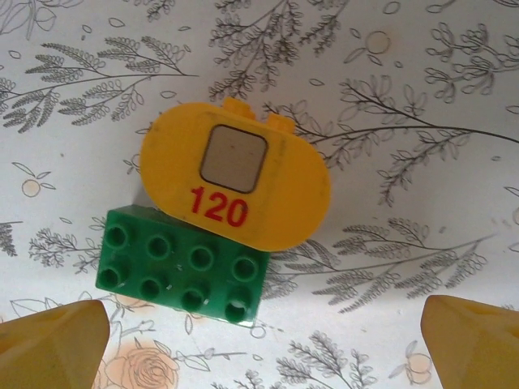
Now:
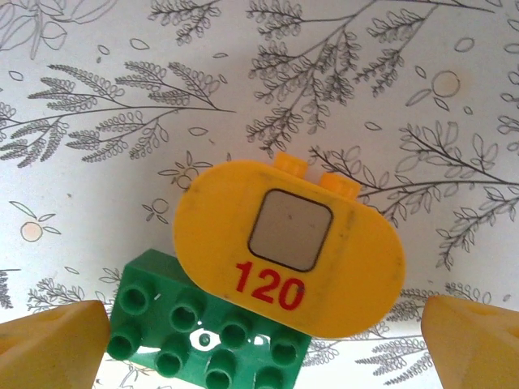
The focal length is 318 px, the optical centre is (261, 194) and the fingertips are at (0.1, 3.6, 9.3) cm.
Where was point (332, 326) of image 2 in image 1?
[272, 238]
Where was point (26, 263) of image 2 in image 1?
[27, 216]
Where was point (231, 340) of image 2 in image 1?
[199, 263]
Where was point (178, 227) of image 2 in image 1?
[143, 161]
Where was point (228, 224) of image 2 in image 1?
[183, 156]
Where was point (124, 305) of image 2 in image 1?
[108, 242]
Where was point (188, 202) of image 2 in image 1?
[150, 139]
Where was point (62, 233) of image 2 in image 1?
[56, 188]
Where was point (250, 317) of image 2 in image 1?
[213, 243]
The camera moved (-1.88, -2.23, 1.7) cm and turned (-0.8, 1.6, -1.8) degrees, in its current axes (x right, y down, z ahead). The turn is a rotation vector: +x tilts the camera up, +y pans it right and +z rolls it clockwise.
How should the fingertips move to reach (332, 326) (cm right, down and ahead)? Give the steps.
Match in image 1: (272, 238)
Lens distortion: small
Without the rotation = (272, 238) rotated by (0.8, -1.6, 1.8) degrees = (262, 234)
Parallax in y = 234 - 326 = -92 px
Pixels from centre = 234 - 194 = 40 px
Depth = (focal length * move down - pixels from centre * move ahead) / parallax = (318 * (-2.23) - 40 * 1.7) / (-92) = (-709.14 - 68) / (-92) = -777.14 / (-92) = 8.4 cm
Right of the camera = (x - centre x) * depth / focal length = (332 - 261) * 8.4 / 318 = 1.9 cm
Down from the camera = (y - centre y) * depth / focal length = (326 - 194) * 8.4 / 318 = 3.5 cm
Offset = (right, down, depth) - fingertips = (1.9, 3.5, 8.4) - (0.1, 3.6, 9.3) = (1.8, -0.1, -0.9) cm
Is that point where the fingertips would close? yes
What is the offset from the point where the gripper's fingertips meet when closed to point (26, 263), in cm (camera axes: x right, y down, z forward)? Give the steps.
Match in image 1: (27, 216)
Lens distortion: small
Without the rotation = (27, 216) rotated by (0.8, -1.6, 1.8) degrees = (13, 204)
Parallax in y = 204 - 263 = -59 px
Pixels from centre = 204 - 194 = 10 px
Depth = (focal length * move down - pixels from centre * move ahead) / parallax = (318 * (-2.23) - 10 * 1.7) / (-59) = (-709.14 - 17) / (-59) = -726.14 / (-59) = 12.3 cm
Right of the camera ≈ -9.3 cm
Down from the camera ≈ 2.7 cm
Offset = (right, down, depth) - fingertips = (-9.3, 2.7, 12.3) - (0.1, 3.6, 9.3) = (-9.4, -0.9, 3.0) cm
Is that point where the fingertips would close? no
